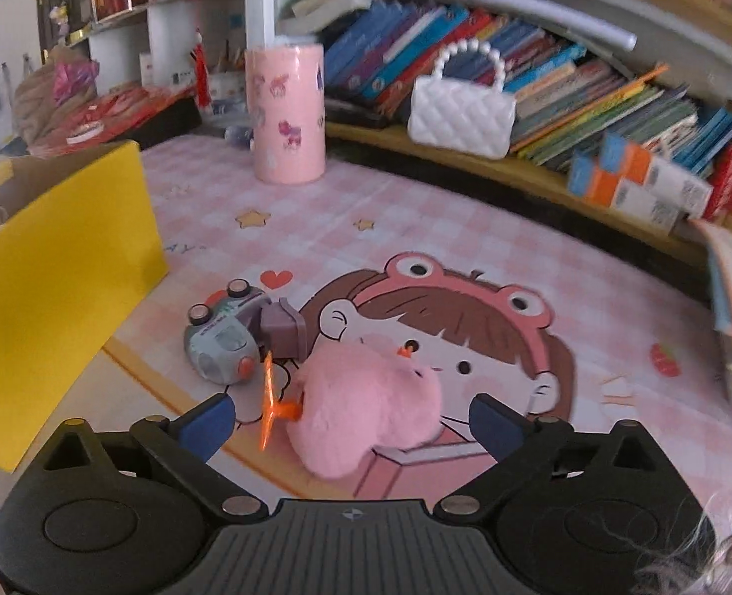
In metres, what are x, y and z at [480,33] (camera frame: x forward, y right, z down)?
(0.371, 0.149, -0.336)

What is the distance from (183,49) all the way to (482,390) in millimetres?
957

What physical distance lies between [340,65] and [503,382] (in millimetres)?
502

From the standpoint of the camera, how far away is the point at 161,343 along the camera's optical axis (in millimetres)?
230

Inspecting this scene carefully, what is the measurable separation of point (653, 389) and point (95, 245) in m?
0.418

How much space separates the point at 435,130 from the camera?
413 millimetres

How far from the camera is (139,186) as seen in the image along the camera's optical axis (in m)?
0.228

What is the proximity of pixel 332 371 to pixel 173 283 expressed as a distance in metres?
0.193

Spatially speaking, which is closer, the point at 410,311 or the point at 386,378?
the point at 386,378

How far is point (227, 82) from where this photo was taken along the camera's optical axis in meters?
0.673

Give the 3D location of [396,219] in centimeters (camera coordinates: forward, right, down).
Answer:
(36.9, 3.1, -7.8)

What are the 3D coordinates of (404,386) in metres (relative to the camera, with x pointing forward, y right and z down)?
(0.164, 0.017, 0.040)

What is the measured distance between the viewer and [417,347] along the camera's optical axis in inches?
9.60

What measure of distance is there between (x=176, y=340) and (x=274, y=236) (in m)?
0.141

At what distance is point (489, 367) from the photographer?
0.233m

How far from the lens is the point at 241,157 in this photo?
0.488 meters

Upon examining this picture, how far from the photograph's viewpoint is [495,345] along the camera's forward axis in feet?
0.815

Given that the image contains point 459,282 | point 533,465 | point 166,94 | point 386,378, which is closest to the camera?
point 533,465

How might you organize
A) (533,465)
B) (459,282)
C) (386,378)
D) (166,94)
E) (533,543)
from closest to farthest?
(533,543) → (533,465) → (386,378) → (459,282) → (166,94)

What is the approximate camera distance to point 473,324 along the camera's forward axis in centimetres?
26.3

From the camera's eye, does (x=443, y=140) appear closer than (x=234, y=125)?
Yes

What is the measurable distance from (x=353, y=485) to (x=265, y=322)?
0.102m

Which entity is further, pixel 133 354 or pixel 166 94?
pixel 166 94
